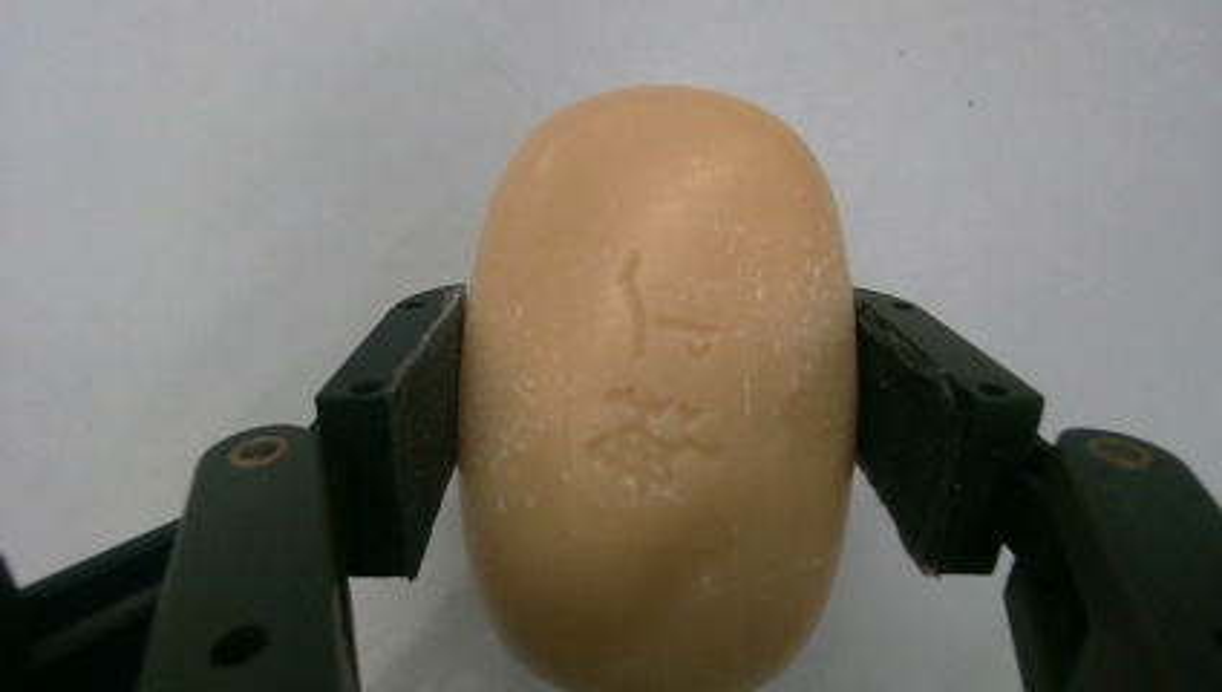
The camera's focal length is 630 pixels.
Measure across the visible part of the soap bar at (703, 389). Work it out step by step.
Physical size: about 5.8 cm
Edge pixels: (463, 383), (855, 394)
Size in the image = sqrt((855 - 463)^2 + (394 - 383)^2) = 392 px
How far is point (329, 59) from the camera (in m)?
0.147
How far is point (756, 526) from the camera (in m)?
0.082
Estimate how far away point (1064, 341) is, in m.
0.132
